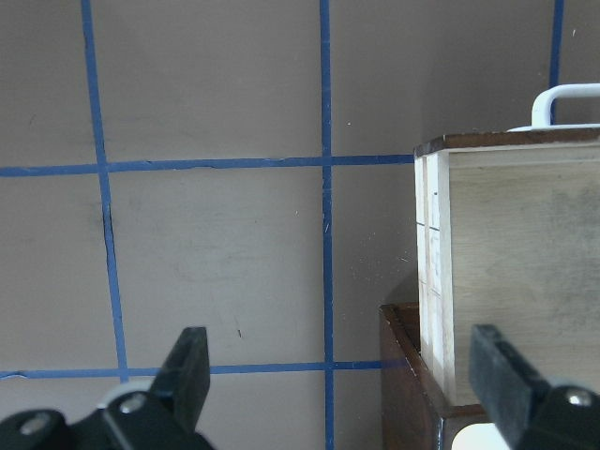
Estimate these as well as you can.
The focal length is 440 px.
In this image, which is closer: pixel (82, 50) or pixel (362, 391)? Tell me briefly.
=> Looks like pixel (82, 50).
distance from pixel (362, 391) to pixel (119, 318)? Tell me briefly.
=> It's about 29.2 centimeters.
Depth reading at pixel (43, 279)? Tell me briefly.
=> Its depth is about 48.6 centimeters.
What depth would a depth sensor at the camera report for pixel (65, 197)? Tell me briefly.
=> Close to 47.1 centimeters.
